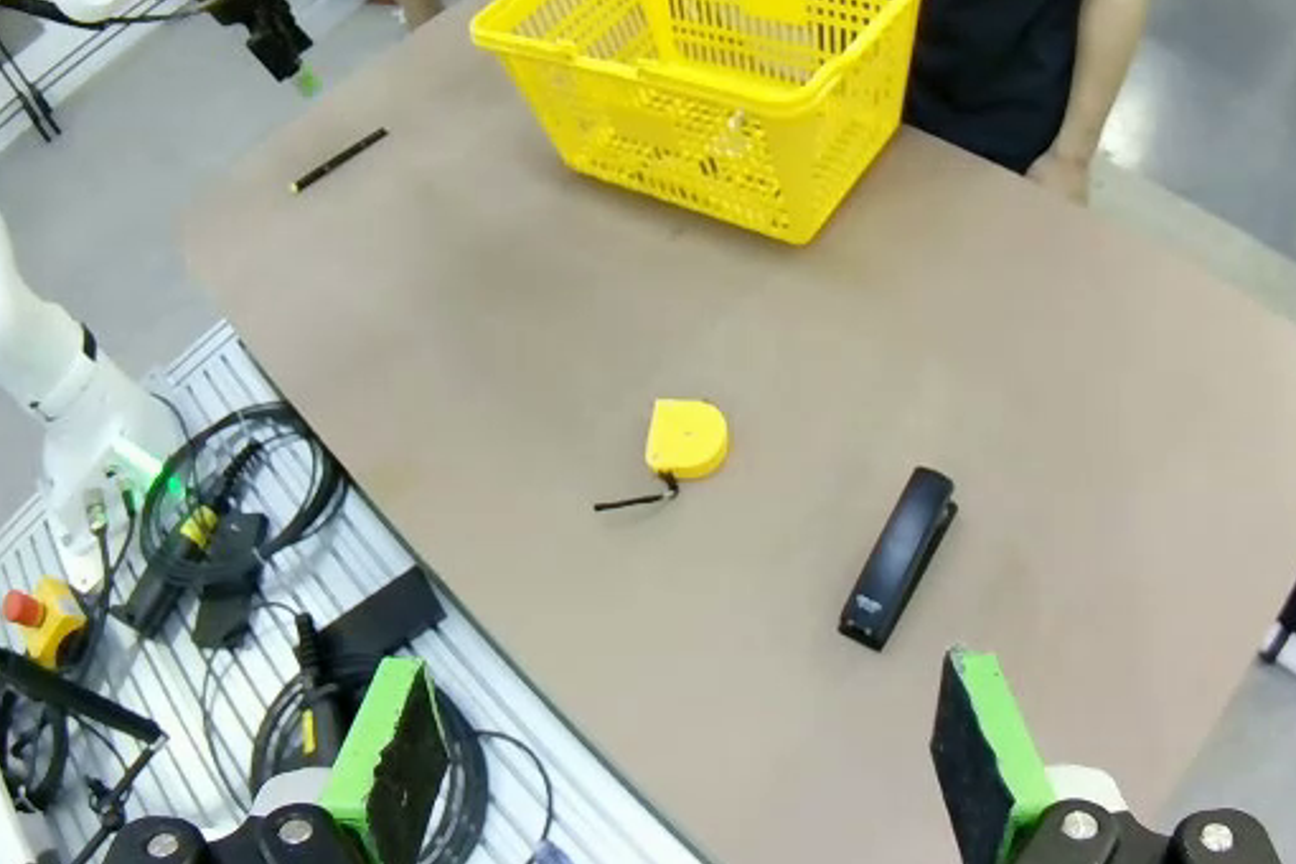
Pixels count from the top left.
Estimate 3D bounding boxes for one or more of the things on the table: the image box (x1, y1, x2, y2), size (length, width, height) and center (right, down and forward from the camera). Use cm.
- black stapler: [839, 468, 958, 651], [11.4, 3.4, 5.3], [16.2, 8.8, 57.7] cm

